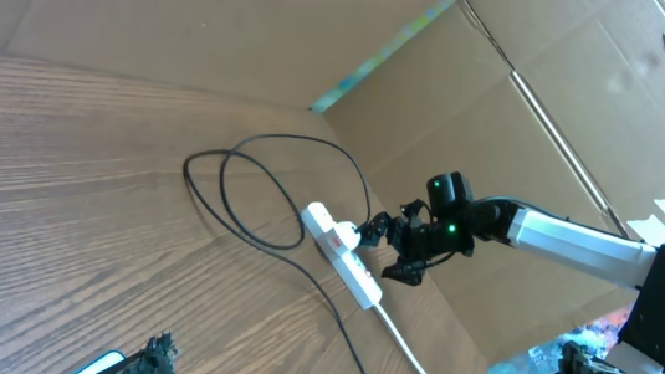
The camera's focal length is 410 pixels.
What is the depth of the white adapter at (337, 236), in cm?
71.8
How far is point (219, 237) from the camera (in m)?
0.513
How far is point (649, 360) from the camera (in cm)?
45.5
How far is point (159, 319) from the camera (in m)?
0.385
